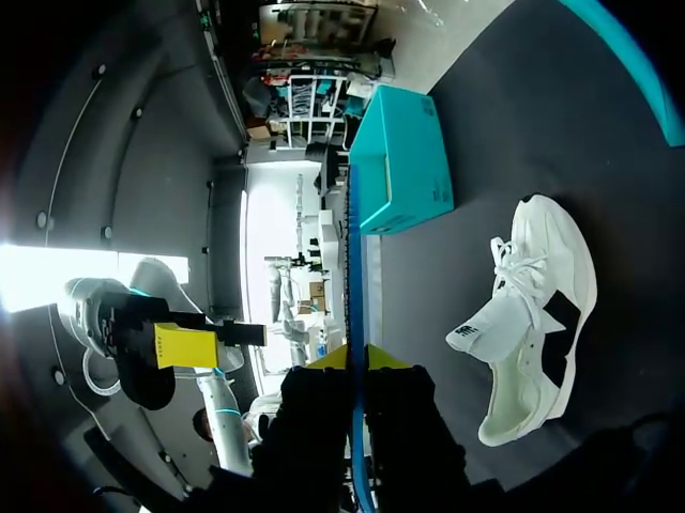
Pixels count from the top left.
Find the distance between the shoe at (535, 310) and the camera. About 15.6cm from the camera.
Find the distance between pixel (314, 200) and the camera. About 440.4cm from the camera.
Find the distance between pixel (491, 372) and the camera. About 30.3cm from the camera.
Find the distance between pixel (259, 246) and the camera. About 432.9cm from the camera.
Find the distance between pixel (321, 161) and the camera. About 394.0cm from the camera.
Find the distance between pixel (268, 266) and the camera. About 161.3cm from the camera.
